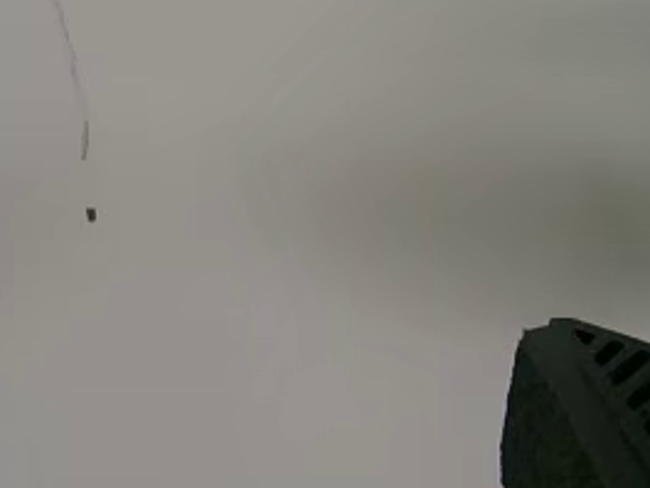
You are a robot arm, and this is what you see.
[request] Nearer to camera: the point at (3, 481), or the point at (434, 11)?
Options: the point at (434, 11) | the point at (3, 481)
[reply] the point at (3, 481)
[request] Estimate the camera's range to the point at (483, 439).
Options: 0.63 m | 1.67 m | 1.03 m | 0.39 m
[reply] 0.39 m
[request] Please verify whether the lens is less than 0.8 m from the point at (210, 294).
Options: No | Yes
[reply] Yes
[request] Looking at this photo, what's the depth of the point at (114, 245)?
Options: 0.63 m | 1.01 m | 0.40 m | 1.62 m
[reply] 0.40 m
